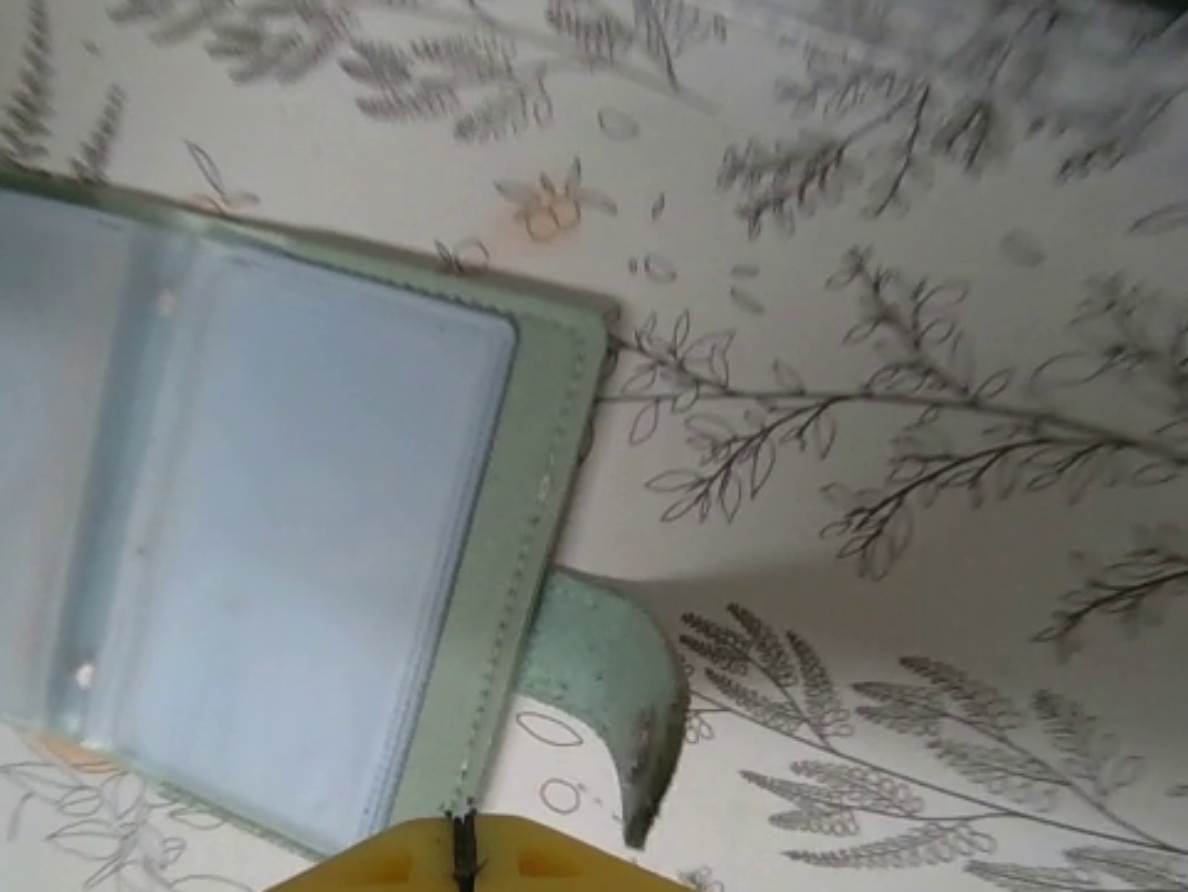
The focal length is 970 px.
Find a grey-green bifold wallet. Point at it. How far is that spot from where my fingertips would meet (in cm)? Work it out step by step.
Where the fingertips would meet: pixel (464, 866), depth ≈ 9.3 cm
Grey-green bifold wallet: pixel (193, 492), depth ≈ 17.0 cm
Ahead = object depth − fingertip depth = 17.0 − 9.3 = 7.7 cm
Right of the fingertips ≈ -4.7 cm
Down from the fingertips ≈ -3.7 cm
Total distance = √(ahead² + right² + down²) = √(7.7² + (-4.7)² + (-3.7)²) = 9.8 cm
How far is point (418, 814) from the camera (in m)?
0.163
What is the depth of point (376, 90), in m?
0.163
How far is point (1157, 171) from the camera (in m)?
0.128
